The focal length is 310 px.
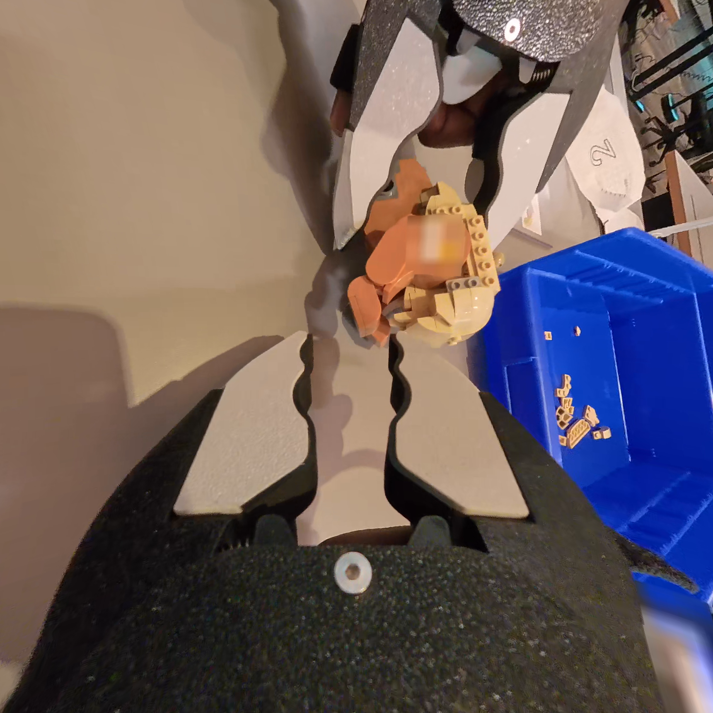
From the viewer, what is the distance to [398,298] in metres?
0.155

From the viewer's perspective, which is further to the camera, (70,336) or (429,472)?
(70,336)

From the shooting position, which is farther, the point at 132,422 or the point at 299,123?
the point at 299,123

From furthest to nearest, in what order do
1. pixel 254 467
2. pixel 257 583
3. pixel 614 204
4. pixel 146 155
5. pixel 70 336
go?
pixel 614 204
pixel 146 155
pixel 70 336
pixel 254 467
pixel 257 583

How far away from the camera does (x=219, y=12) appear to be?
0.169 m

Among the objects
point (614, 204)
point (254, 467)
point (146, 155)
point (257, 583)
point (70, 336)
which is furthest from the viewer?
point (614, 204)

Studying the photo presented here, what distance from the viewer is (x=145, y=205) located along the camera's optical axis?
0.139m

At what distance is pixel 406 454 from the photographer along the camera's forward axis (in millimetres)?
74

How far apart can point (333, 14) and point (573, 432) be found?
394mm

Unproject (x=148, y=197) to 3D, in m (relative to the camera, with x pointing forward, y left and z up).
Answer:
(0.141, 0.094, 0.072)

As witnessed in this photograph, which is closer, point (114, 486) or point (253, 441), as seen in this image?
point (253, 441)

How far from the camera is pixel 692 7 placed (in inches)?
144.20

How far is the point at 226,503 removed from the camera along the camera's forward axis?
0.206 ft

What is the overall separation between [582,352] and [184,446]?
0.401 meters

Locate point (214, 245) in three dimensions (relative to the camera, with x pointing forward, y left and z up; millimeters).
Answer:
(154, 70, 55)

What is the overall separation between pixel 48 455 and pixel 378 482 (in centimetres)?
15.2

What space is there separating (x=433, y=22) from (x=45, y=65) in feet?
0.512

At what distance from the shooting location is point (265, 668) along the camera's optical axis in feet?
0.130

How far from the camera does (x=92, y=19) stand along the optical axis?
0.450 feet

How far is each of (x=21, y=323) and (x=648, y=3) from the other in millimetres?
3224

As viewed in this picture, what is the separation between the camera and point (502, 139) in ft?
0.484

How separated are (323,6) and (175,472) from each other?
0.969ft

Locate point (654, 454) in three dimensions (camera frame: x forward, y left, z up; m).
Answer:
(0.368, -0.350, -0.116)
